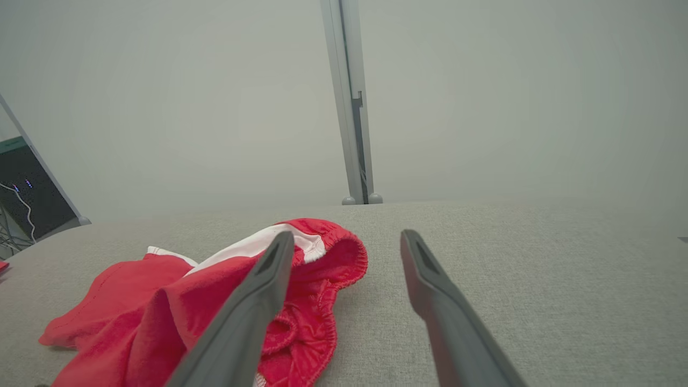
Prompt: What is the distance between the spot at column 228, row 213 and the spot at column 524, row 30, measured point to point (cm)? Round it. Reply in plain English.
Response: The spot at column 228, row 213 and the spot at column 524, row 30 sit about 66 cm from each other.

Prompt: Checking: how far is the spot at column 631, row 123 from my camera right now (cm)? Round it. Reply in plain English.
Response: Measured from the camera, the spot at column 631, row 123 is 54 cm away.

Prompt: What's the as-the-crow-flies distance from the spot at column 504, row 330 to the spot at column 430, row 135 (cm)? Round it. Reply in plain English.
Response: Between the spot at column 504, row 330 and the spot at column 430, row 135, the distance is 52 cm.

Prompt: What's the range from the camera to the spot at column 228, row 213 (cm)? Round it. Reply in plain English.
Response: The depth of the spot at column 228, row 213 is 48 cm.

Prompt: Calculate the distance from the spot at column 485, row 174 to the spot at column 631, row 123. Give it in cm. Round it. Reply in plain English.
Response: The vector from the spot at column 485, row 174 to the spot at column 631, row 123 has a length of 31 cm.

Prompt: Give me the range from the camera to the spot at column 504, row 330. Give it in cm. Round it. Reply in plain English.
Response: Looking through the camera, the spot at column 504, row 330 is about 21 cm away.

